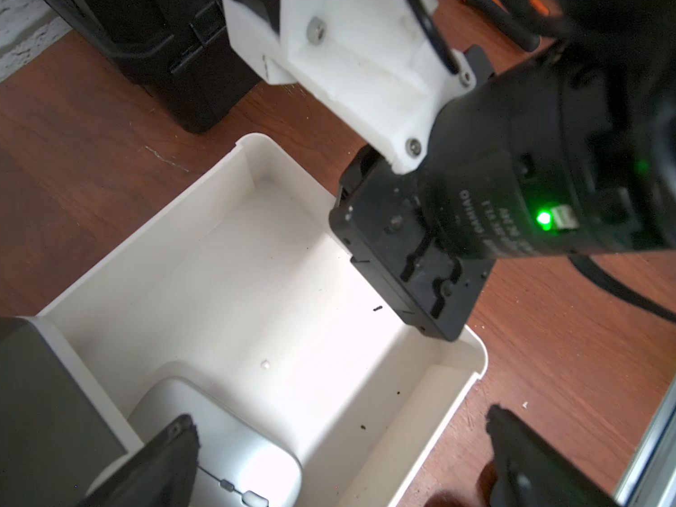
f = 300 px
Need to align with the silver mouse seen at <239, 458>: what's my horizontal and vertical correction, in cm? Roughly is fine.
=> 9 cm left; 16 cm down
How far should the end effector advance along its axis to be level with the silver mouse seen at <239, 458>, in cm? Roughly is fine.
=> 8 cm
